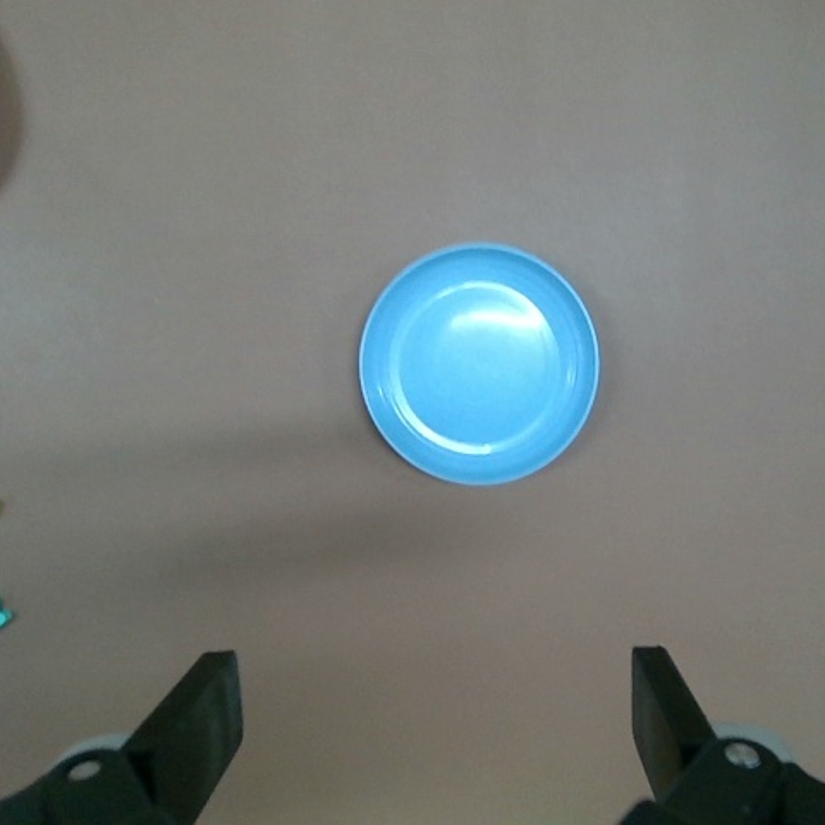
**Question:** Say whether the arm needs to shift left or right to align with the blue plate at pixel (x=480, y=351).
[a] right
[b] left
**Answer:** a

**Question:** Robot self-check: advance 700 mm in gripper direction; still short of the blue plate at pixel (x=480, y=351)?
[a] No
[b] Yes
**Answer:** a

